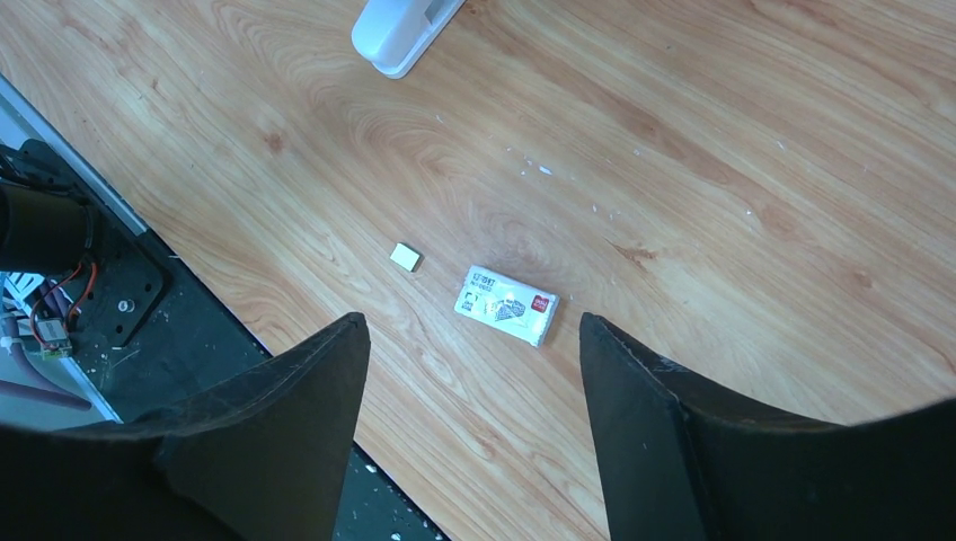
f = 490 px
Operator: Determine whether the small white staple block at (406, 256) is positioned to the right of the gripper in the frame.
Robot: nope
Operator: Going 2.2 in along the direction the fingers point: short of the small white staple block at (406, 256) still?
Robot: yep
